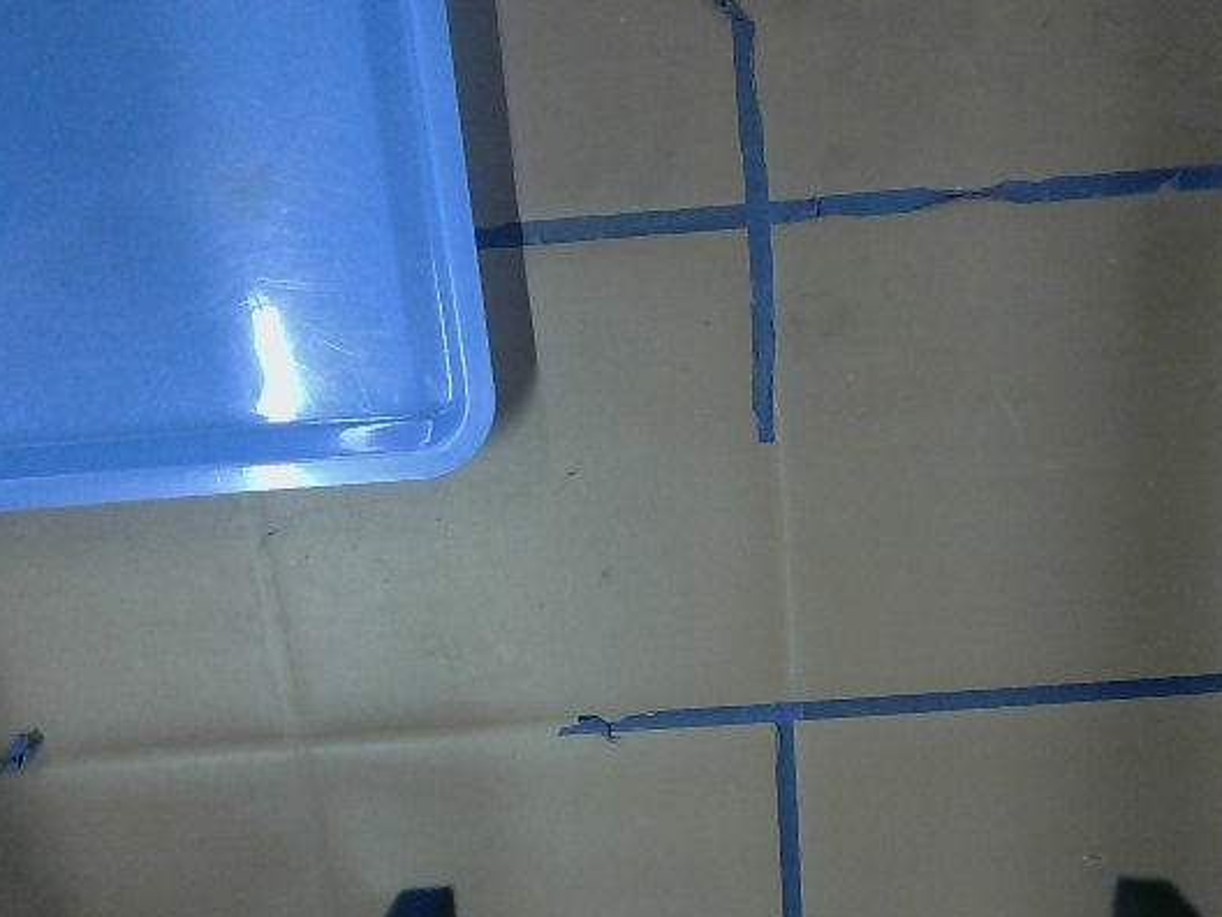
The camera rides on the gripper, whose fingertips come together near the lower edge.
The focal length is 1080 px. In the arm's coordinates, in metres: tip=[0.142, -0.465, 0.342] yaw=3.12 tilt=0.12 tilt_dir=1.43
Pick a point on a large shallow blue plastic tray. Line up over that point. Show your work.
Large shallow blue plastic tray: pixel (218, 262)
Spot straight below the gripper: (735, 475)
Offset right in the image ≈ -0.226 m
Offset up in the image ≈ 0.101 m
Image right, in the arm's axes = (cos(yaw), sin(yaw)) = (cos(3.12), sin(3.12)) = (-1.000, 0.022)
Image up, in the arm's axes = (-sin(yaw), cos(yaw)) = (-0.022, -1.000)
Move = offset right * image right + offset up * image up = -0.226 * (-1.000, 0.022) + 0.101 * (-0.022, -1.000) = (0.224, -0.106) m
Goal = tip + move = (0.142, -0.465) + (0.224, -0.106) = (0.366, -0.571) m
Length of the move = sqrt(0.224^2 + (-0.106)^2) = 0.248 m
Lined up to begin with (within 0.02 m)? 0.248 >= 0.02, so no
